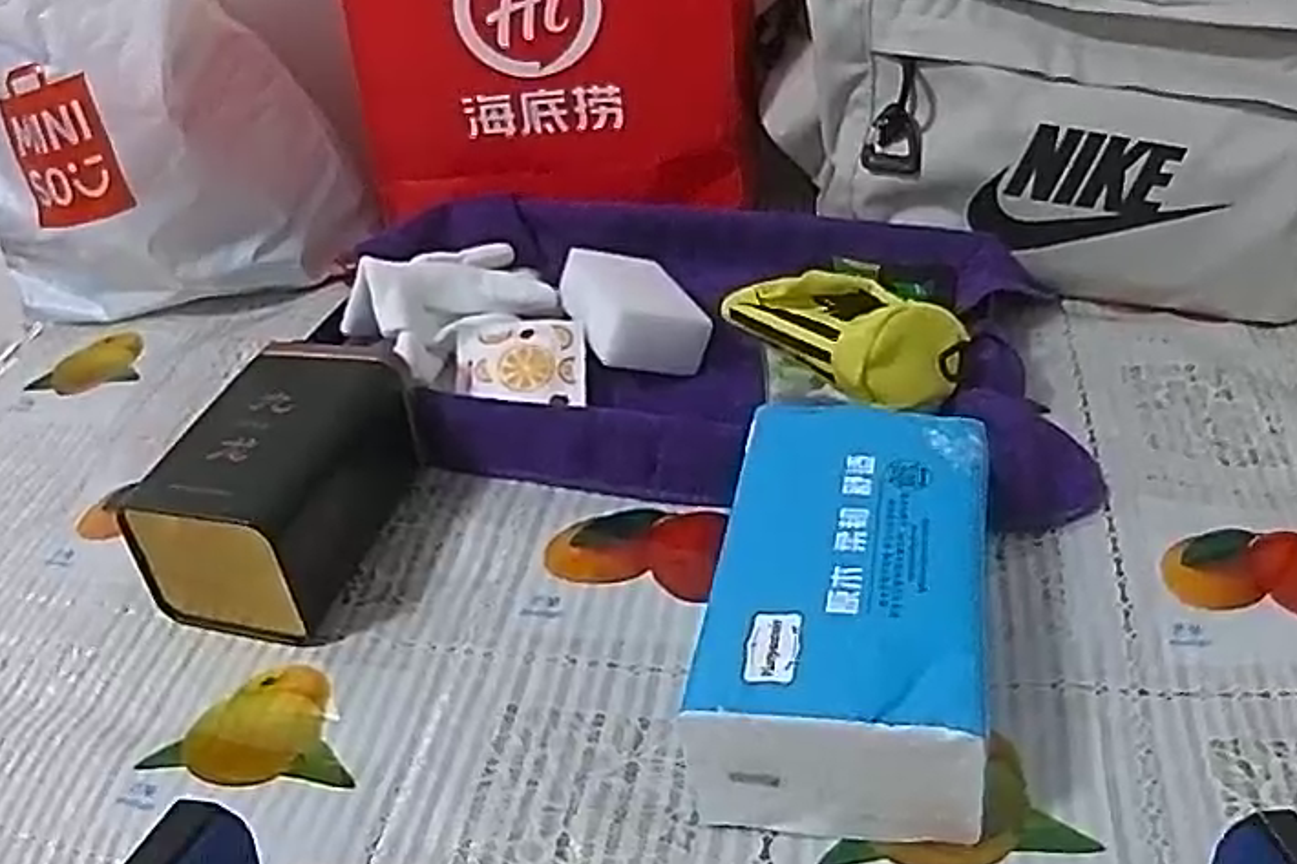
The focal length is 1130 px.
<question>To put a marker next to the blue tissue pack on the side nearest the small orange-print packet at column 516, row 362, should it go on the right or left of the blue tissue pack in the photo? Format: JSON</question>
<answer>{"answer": "left"}</answer>
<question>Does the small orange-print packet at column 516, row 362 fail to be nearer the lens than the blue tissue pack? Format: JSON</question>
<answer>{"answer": "yes"}</answer>
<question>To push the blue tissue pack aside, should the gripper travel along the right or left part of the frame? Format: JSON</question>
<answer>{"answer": "right"}</answer>
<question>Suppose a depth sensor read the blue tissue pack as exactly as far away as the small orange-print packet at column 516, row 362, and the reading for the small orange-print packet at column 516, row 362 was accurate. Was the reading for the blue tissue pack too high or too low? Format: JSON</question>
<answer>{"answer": "too high"}</answer>
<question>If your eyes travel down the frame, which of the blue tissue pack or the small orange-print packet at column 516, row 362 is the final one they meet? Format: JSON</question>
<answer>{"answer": "the blue tissue pack"}</answer>
